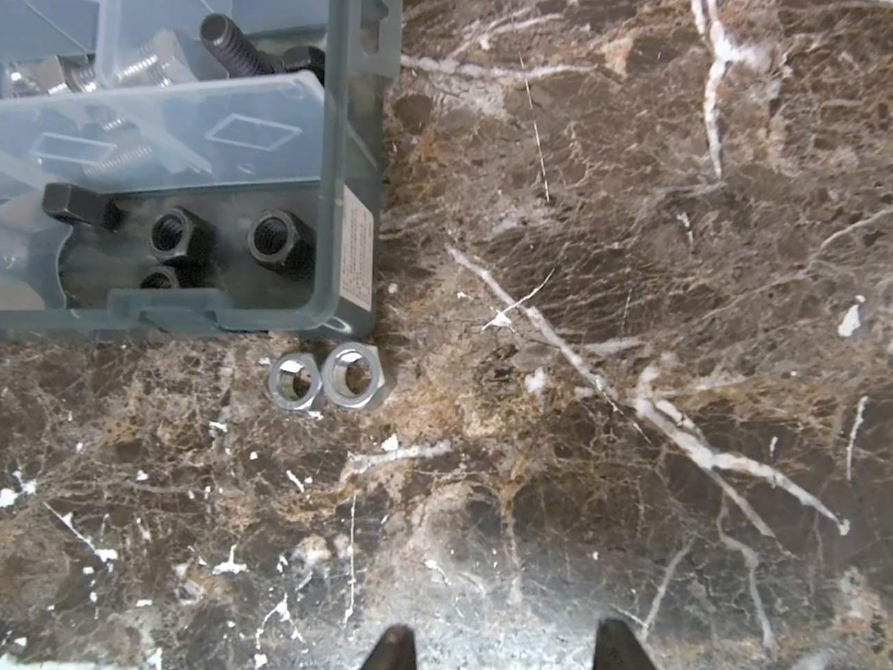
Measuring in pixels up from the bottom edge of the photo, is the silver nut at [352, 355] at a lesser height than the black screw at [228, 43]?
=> yes
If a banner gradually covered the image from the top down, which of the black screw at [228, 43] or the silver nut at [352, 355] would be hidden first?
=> the black screw
